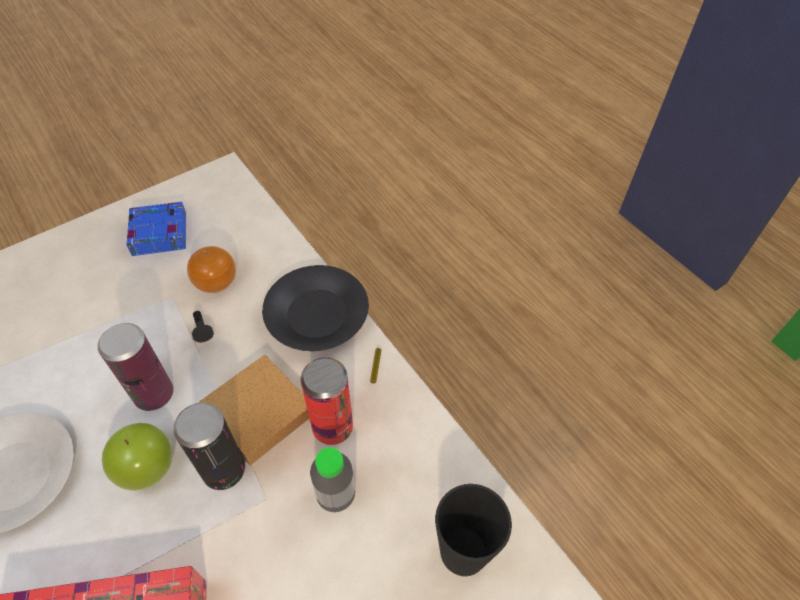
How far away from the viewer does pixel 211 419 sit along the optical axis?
69.2 centimetres

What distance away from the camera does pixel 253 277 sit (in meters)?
0.979

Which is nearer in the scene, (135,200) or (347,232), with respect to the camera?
(135,200)

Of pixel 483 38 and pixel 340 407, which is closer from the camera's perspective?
pixel 340 407

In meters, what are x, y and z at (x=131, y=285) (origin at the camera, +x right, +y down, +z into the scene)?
(-0.403, -0.022, 0.968)

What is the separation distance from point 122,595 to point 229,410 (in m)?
0.238

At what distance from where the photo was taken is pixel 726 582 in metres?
1.332

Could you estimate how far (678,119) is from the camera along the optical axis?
5.289 ft

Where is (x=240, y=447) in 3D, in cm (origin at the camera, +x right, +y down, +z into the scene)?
(-19.4, 17.9, 78.6)

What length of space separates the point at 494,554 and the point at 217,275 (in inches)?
21.03

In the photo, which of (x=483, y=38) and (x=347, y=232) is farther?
(x=483, y=38)

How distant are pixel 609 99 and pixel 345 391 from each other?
1.924m

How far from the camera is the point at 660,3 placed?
2.664 m

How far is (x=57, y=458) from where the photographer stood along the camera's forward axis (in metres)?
0.794

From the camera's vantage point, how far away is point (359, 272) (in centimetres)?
180.9

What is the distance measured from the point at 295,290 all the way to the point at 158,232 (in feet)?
0.784

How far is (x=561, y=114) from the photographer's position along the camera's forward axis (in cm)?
223.0
